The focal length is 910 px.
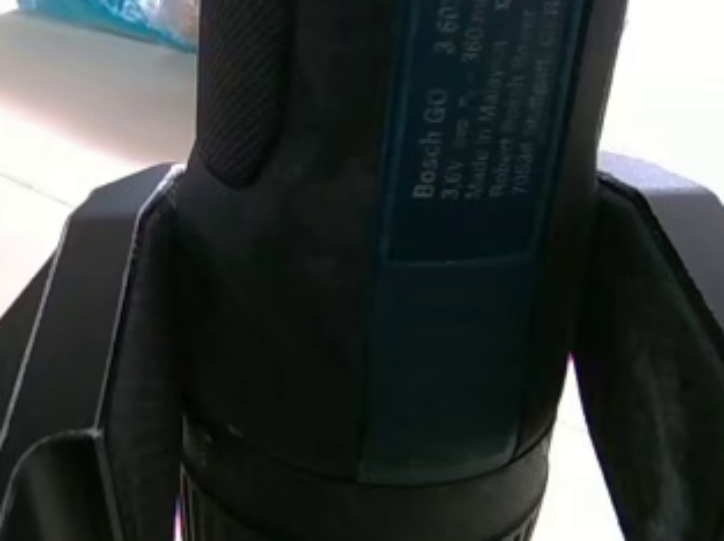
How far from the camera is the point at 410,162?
0.220 ft

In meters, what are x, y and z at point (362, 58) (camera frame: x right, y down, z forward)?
(0.000, -0.015, 0.064)

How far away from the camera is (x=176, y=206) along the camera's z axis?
0.080 m

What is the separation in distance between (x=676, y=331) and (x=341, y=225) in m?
0.025

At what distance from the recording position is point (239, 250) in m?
0.075

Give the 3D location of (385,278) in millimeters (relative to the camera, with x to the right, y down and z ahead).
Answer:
(2, 1, 71)

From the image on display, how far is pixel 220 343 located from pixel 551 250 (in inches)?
1.14

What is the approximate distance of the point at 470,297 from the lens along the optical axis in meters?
0.074

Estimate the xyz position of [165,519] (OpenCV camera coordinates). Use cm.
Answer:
(-1.7, 2.1, 7.8)

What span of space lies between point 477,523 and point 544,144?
35mm

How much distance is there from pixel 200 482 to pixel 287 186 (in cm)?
3.4

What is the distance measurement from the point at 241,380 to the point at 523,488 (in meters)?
0.027

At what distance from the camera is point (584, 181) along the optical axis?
2.91 inches

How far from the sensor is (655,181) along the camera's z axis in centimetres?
7.9

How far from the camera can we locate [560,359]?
0.270ft

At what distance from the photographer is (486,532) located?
86 mm

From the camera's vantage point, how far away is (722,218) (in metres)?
0.076
